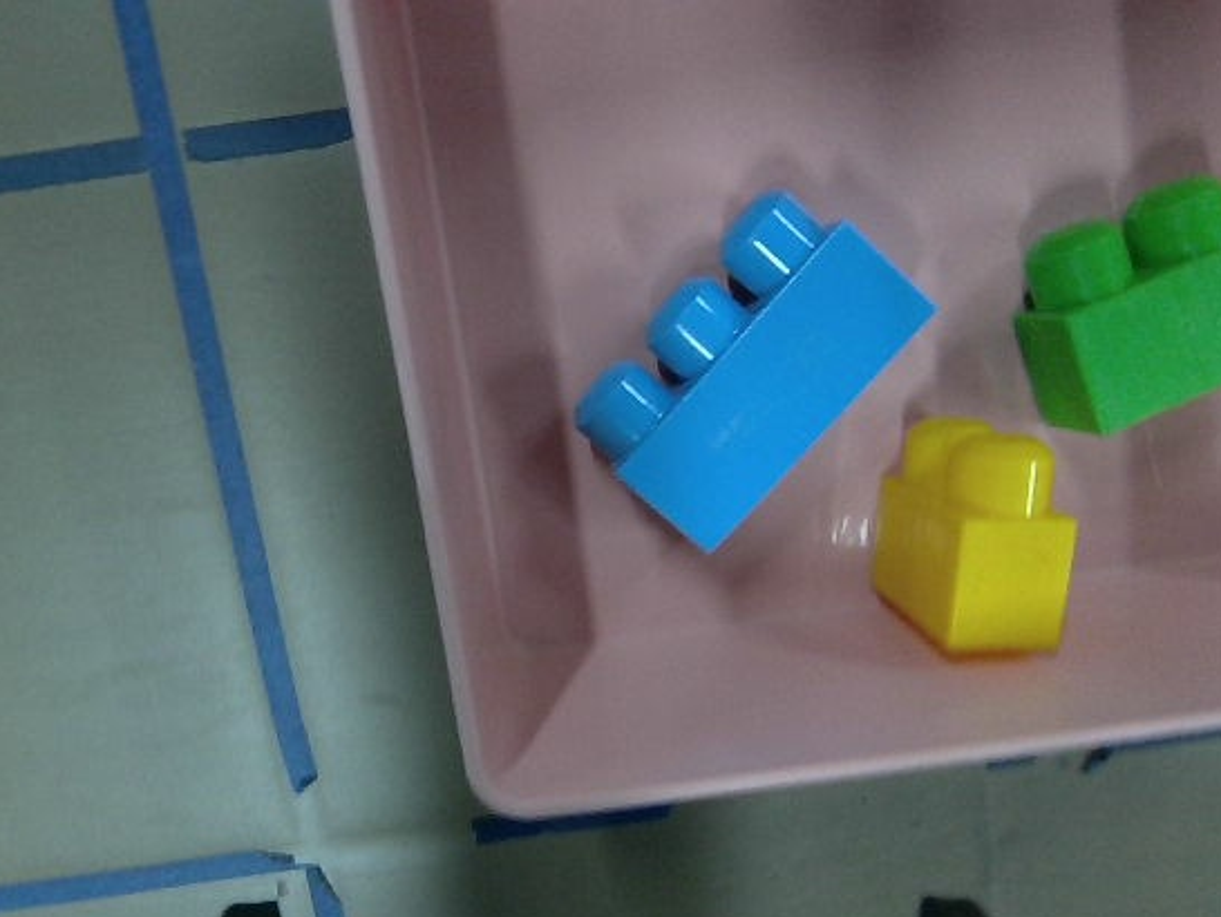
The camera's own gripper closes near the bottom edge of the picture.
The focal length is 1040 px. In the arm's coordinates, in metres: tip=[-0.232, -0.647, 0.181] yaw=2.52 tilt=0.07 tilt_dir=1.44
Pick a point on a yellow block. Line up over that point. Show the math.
Yellow block: at (973, 560)
Where the gripper would land: (546, 614)
Error right in the picture ≈ 0.114 m
Error up in the picture ≈ 0.029 m
Picture right, in the arm's axes = (cos(yaw), sin(yaw)) = (cos(2.52), sin(2.52)) = (-0.813, 0.582)
Picture up, in the arm's axes = (-sin(yaw), cos(yaw)) = (-0.582, -0.813)
Move = error right * picture right + error up * picture up = 0.114 * (-0.813, 0.582) + 0.029 * (-0.582, -0.813) = (-0.110, 0.043) m
New position = tip + move = (-0.232, -0.647) + (-0.110, 0.043) = (-0.342, -0.604) m
Distance to move = sqrt((-0.110)^2 + 0.043^2) = 0.118 m
Lined up before the move (within 0.02 m)? 0.118 >= 0.02, so no
